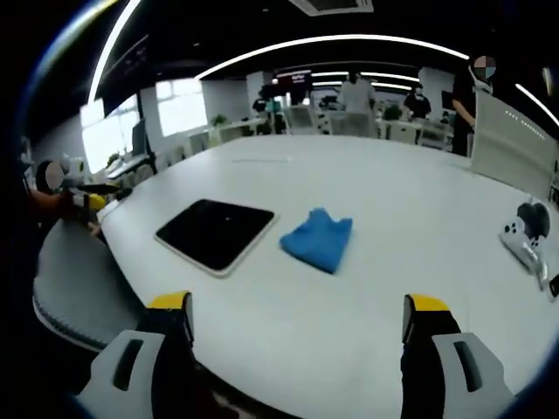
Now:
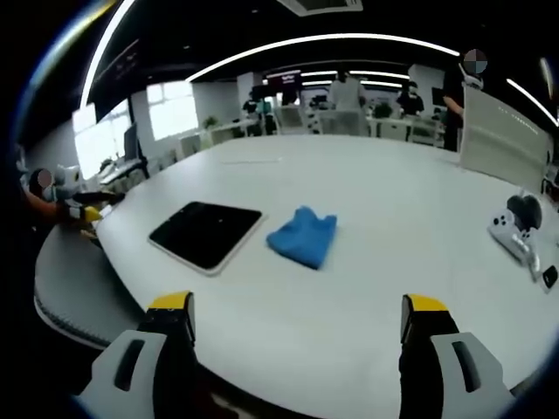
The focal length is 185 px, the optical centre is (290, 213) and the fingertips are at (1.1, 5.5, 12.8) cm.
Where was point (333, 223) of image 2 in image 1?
[348, 226]
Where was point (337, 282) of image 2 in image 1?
[350, 287]
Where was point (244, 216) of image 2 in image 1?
[255, 215]
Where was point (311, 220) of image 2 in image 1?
[326, 223]
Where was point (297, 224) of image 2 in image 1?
[311, 226]
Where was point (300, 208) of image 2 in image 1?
[315, 210]
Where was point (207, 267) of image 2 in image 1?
[217, 268]
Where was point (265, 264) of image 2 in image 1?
[277, 266]
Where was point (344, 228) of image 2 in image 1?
[359, 231]
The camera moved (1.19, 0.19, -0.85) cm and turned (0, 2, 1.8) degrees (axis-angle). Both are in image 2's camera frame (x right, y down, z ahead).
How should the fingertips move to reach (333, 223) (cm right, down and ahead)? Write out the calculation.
In image 1: (348, 226)
Lens distortion: small
Corrected for the turn = (348, 226) rotated by (0, -2, -1.8) degrees = (341, 224)
Parallax in x = 341 - 333 = 8 px, too small to triangulate
Depth by eye ≈ 28.4 cm
Right of the camera ≈ 6.8 cm
Down from the camera ≈ 1.5 cm
Offset = (right, down, depth) - fingertips = (6.8, 1.5, 28.4) - (1.1, 5.5, 12.8) = (5.7, -4.0, 15.6) cm
Between the fingers? no
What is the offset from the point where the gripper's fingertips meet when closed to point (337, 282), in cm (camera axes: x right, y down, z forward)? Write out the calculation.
In image 1: (350, 287)
Lens distortion: too large to triangulate
Depth by eye ≈ 21.0 cm
Right of the camera ≈ 5.8 cm
Down from the camera ≈ 8.4 cm
Offset = (right, down, depth) - fingertips = (5.8, 8.4, 21.0) - (1.1, 5.5, 12.8) = (4.7, 2.9, 8.2) cm
Between the fingers? no
